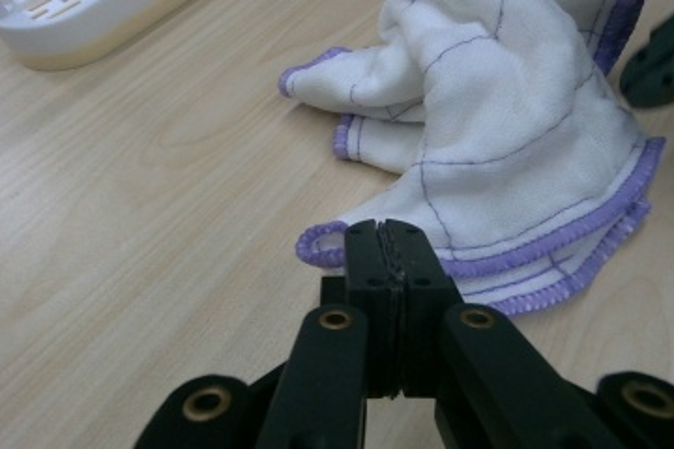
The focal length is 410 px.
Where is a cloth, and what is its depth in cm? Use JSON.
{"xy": [476, 103], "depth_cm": 13.5}
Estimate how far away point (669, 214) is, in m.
0.156
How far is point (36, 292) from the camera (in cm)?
15.0
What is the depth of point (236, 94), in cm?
20.3
